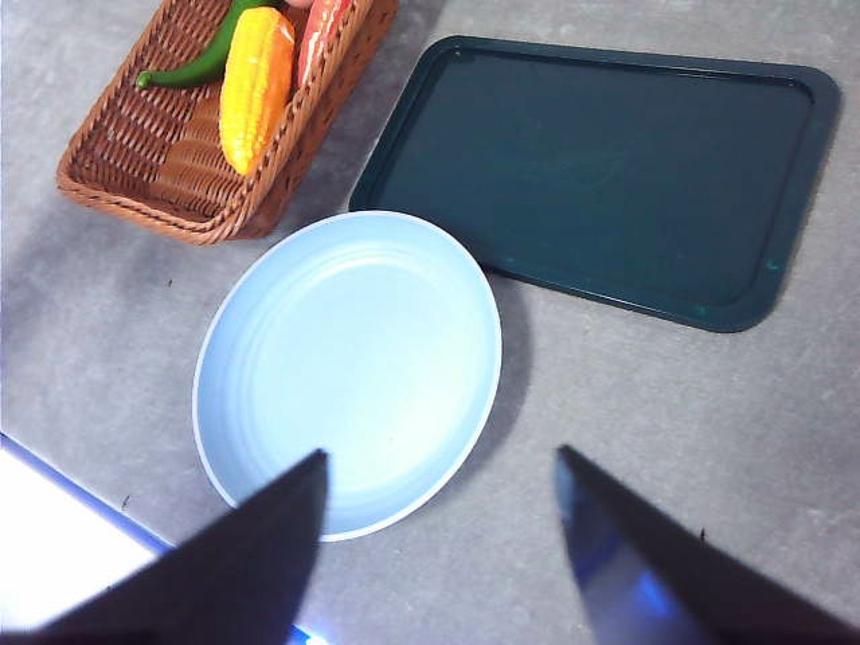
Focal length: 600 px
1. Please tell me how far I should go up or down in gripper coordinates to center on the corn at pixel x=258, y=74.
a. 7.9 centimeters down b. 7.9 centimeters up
b
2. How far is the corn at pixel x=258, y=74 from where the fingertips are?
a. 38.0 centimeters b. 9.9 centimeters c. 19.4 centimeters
a
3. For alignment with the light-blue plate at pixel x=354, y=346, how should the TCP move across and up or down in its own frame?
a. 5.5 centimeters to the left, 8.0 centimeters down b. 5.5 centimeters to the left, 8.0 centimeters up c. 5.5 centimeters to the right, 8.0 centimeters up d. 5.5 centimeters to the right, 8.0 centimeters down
a
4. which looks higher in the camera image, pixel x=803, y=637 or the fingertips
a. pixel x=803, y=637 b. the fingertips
b
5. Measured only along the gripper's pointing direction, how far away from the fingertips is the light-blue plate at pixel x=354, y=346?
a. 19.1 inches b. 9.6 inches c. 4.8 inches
b
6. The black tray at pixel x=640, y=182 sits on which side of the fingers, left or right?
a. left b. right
b
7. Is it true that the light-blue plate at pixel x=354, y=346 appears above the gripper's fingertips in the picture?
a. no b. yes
b
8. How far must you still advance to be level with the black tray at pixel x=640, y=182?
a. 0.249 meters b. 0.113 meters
a
